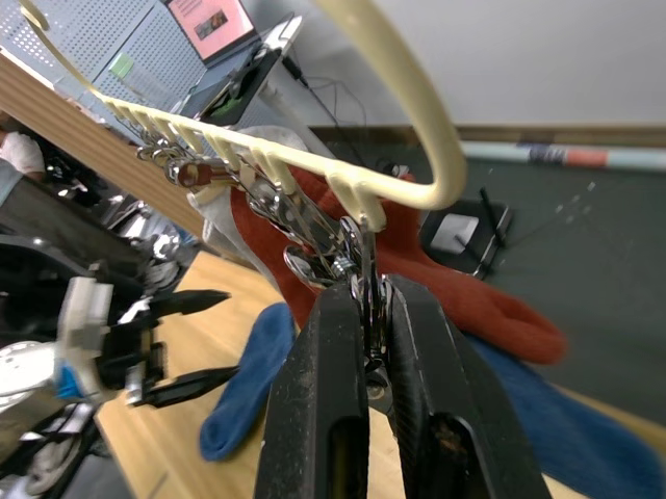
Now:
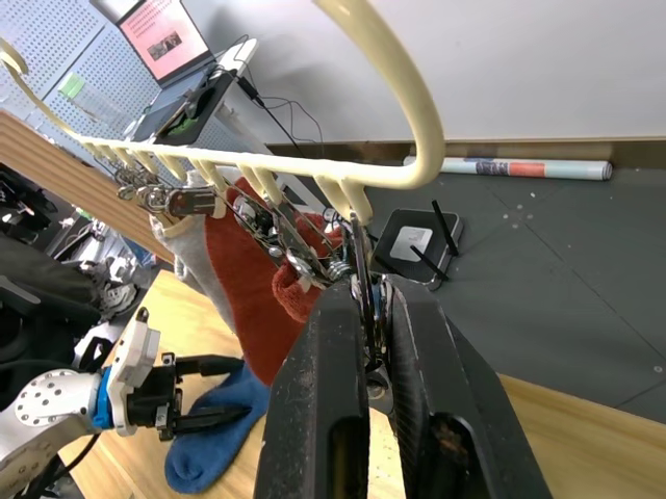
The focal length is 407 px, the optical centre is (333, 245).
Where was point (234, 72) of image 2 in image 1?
[279, 51]
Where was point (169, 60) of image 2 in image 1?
[214, 40]
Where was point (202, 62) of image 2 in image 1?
[247, 41]
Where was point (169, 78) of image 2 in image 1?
[214, 58]
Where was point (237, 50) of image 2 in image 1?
[283, 28]
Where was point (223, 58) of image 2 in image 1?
[268, 37]
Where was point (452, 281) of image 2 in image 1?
[496, 273]
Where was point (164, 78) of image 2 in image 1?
[210, 58]
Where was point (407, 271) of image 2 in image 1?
[449, 262]
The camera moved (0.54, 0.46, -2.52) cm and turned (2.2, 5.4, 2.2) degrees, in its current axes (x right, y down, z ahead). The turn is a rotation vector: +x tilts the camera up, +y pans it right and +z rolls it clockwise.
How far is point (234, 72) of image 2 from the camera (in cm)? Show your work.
In image 1: (279, 51)
Lens distortion: small
Corrected for the turn = (279, 51) rotated by (-2.2, -5.4, -2.2) degrees = (233, 70)
Parallax in y = 70 - 72 = -2 px, too small to triangulate
Depth by eye ≈ 112.0 cm
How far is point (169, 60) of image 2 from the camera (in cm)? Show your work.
In image 1: (214, 40)
Lens distortion: small
Corrected for the turn = (214, 40) rotated by (-2.2, -5.4, -2.2) degrees = (166, 58)
Parallax in x = 166 - 169 = -3 px, too small to triangulate
Depth by eye ≈ 139.2 cm
